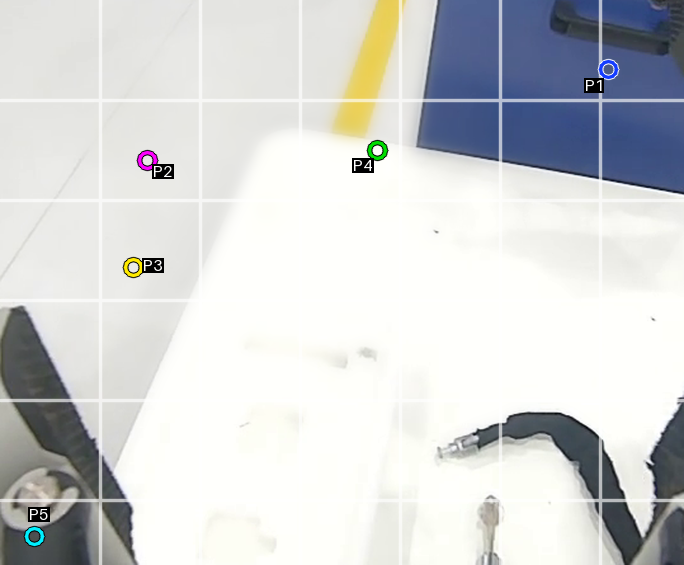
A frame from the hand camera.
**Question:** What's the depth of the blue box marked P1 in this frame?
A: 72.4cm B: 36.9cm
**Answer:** A

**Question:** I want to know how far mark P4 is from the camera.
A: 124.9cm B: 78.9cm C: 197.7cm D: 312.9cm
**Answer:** B

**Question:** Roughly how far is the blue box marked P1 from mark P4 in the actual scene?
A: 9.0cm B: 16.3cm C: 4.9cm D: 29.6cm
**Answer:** D

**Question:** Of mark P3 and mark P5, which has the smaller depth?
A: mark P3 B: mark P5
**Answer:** B

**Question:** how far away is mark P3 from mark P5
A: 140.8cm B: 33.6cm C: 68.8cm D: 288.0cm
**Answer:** A

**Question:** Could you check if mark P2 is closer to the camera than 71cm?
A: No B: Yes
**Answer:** A

